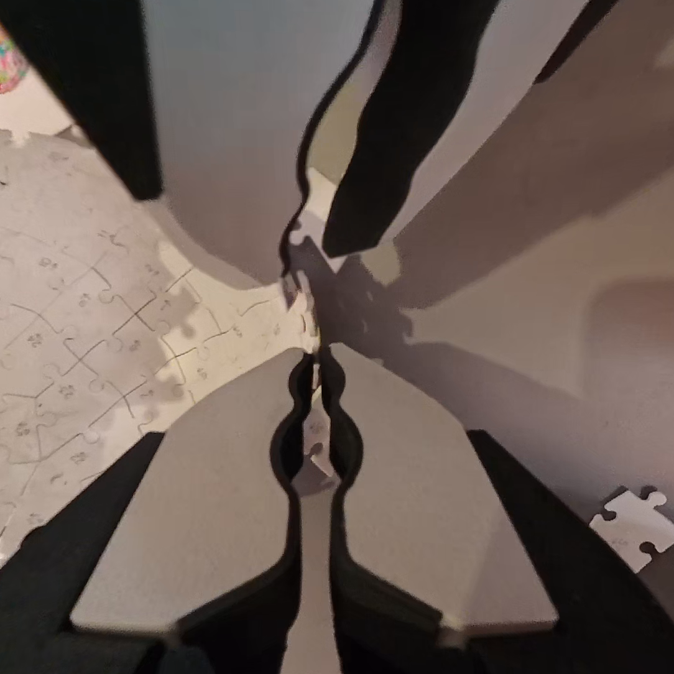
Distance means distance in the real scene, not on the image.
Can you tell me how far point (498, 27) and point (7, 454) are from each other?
0.183 m

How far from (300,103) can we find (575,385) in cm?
16.4

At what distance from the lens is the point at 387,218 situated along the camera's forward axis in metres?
0.107

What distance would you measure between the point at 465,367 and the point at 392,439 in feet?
0.375

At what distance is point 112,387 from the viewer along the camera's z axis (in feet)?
0.656

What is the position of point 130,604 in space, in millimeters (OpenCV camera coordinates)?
(-27, 35, 61)

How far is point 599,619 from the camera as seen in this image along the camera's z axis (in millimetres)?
61

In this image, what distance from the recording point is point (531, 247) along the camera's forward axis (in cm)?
18.8

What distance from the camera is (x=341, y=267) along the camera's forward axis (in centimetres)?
20.2

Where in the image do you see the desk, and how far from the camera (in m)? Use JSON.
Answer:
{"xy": [630, 211], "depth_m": 0.180}

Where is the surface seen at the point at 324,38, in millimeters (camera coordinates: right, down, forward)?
(-1, -33, 60)

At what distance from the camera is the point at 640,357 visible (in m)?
0.185

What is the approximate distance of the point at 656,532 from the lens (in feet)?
0.625

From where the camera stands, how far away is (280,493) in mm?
79
